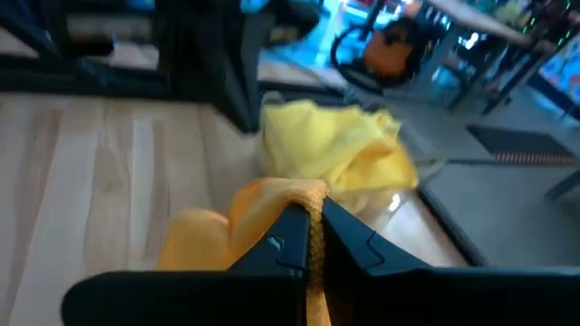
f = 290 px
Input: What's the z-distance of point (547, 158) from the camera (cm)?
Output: 292.1
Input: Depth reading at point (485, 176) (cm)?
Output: 233.7
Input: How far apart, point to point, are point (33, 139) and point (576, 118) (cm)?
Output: 552.4
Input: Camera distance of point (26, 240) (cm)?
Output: 28.5
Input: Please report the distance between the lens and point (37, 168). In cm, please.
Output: 34.1
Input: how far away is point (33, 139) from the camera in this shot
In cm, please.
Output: 36.5
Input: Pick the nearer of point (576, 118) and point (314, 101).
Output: point (314, 101)
